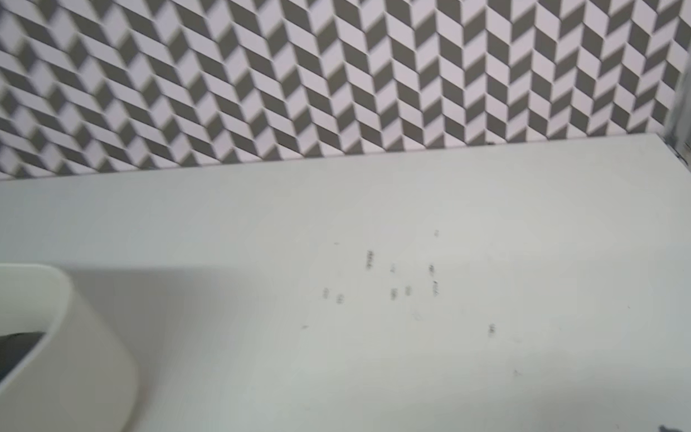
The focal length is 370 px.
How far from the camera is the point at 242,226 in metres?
0.365

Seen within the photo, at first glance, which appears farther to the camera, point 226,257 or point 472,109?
point 472,109

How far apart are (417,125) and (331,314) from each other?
0.244 m

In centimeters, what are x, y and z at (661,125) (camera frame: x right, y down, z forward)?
(36.6, -9.9, 37.2)

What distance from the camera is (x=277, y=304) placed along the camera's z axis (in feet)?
0.938

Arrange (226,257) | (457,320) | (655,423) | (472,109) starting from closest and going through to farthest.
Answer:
(655,423)
(457,320)
(226,257)
(472,109)

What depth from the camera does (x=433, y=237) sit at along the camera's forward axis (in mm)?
307

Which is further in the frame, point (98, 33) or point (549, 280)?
point (98, 33)

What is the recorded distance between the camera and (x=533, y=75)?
37.4cm

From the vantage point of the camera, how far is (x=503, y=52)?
1.206 ft

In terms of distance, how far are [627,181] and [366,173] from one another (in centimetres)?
25.7

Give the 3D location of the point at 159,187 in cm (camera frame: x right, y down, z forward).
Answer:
(-18.4, -2.7, 43.6)

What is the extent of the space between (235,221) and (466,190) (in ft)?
0.712

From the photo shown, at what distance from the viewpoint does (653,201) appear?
290 mm

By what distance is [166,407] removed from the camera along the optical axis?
242 mm

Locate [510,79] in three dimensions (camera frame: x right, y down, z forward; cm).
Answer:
(17.9, -13.8, 38.0)

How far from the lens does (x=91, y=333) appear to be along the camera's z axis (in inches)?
9.10

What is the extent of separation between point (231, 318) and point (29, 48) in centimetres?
35.5

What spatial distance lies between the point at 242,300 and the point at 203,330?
0.030m

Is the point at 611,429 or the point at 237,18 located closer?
the point at 611,429

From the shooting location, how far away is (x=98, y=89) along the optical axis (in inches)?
18.22

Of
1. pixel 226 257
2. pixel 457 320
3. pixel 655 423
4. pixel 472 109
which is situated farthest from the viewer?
pixel 472 109

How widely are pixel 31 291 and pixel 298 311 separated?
157mm
